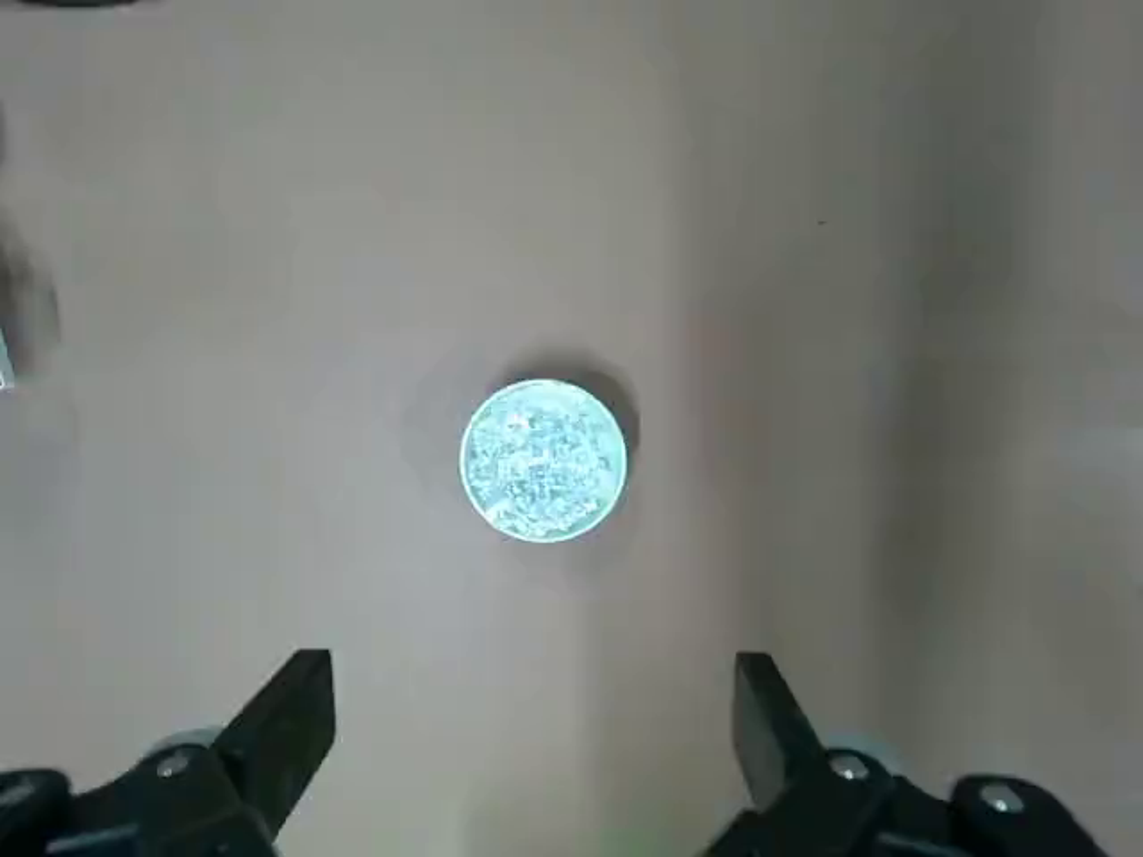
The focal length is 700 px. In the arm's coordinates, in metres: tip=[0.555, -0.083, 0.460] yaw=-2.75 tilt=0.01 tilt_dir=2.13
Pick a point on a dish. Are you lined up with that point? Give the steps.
Dish: at (545, 459)
Where the gripper would land: (572, 427)
Offset right in the image ≈ -0.022 m
Offset up in the image ≈ -0.027 m
Image right, in the arm's axes = (cos(yaw), sin(yaw)) = (cos(-2.75), sin(-2.75)) = (-0.924, -0.382)
Image up, in the arm's axes = (-sin(yaw), cos(yaw)) = (0.382, -0.924)
Move = offset right × image right + offset up × image up = -0.022 × (-0.924, -0.382) + (-0.027) × (0.382, -0.924) = (0.010, 0.033) m
New position = tip + move = (0.555, -0.083) + (0.010, 0.033) = (0.565, -0.050) m
Length of the move = √(0.010² + 0.033²) = 0.034 m
Lined up (within 0.02 m)? 0.034 ≥ 0.02, so no
